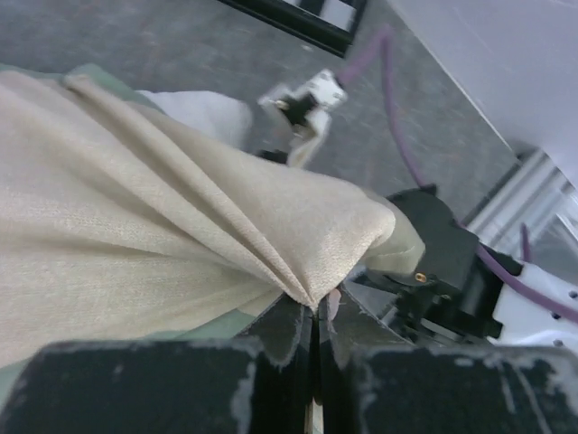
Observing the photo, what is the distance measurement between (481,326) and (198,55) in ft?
1.46

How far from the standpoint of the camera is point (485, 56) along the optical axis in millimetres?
535

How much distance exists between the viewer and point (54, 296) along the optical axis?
173 millimetres

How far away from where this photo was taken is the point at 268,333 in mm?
80

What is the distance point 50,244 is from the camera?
0.576 feet

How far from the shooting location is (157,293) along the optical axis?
172mm

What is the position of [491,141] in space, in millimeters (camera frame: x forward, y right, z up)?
(561, 305, 114)

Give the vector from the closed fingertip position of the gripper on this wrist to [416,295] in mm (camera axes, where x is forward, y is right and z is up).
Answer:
(131, 83, -38)

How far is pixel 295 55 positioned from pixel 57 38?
0.28 metres

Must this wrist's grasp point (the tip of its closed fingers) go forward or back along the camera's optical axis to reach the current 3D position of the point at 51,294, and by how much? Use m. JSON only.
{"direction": "forward", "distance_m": 0.024}

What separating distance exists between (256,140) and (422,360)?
48.6 centimetres

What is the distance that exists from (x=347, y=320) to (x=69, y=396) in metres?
0.06

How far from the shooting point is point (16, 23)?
1.547ft

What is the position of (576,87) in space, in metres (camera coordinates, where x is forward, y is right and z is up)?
(0.464, 0.367, 0.166)

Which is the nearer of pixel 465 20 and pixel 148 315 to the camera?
pixel 148 315

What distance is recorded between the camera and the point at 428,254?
0.22 meters

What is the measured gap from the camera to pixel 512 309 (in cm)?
25.7

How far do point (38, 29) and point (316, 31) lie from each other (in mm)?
327

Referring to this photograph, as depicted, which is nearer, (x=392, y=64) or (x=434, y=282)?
(x=434, y=282)

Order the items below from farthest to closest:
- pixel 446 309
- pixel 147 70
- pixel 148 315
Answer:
1. pixel 147 70
2. pixel 446 309
3. pixel 148 315

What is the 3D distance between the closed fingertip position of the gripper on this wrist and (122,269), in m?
0.09

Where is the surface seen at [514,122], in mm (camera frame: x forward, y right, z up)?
(565, 344, 144)

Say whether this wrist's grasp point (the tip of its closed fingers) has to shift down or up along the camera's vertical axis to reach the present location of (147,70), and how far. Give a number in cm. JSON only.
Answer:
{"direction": "up", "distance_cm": 19.6}

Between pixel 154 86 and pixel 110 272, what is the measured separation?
37.4cm

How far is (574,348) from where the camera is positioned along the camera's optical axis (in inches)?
9.03

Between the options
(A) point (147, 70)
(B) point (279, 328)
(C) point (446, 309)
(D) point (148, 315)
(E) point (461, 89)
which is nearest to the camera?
(B) point (279, 328)

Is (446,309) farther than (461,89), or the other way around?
(461,89)
